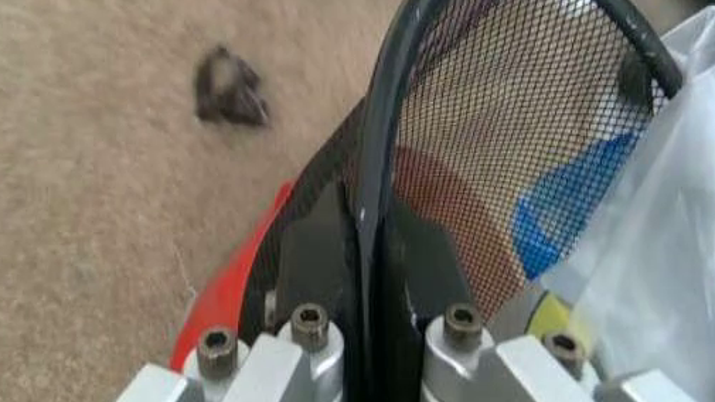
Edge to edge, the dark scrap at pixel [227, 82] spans 5.9 cm.
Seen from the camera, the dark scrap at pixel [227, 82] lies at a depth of 41.3 cm.
